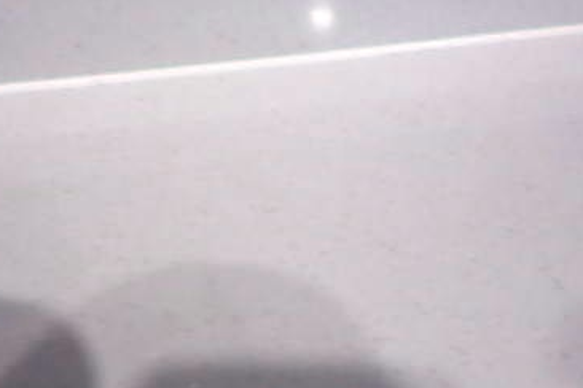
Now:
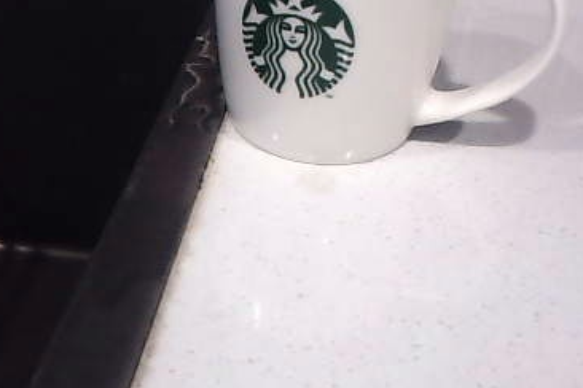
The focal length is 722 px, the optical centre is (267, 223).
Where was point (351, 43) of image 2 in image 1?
out of view
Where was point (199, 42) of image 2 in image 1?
out of view
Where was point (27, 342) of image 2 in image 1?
out of view
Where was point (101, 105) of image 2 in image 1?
out of view
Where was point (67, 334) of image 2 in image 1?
out of view
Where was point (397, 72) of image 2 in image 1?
out of view
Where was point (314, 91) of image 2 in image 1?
out of view
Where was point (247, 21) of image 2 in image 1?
out of view
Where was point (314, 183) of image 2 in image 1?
out of view
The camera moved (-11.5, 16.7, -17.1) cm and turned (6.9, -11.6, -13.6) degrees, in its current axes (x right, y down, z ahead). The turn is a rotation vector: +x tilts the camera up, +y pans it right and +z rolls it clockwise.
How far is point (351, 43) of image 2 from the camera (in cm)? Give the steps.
Same point in image 1: out of view, so can't triangulate
Depth ≈ 23.3 cm
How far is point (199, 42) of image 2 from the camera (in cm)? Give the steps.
Same point in image 1: out of view, so can't triangulate
Depth ≈ 33.0 cm
